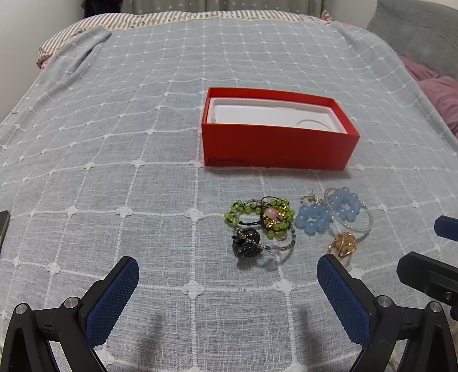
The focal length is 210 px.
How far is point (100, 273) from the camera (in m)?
0.150
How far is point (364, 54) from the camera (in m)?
0.526
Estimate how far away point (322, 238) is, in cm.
18.0
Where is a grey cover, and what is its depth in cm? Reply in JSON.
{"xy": [104, 177], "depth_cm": 22.1}
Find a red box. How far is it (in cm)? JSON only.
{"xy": [240, 140], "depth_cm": 21.2}
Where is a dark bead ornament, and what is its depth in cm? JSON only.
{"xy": [244, 243], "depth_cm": 16.5}
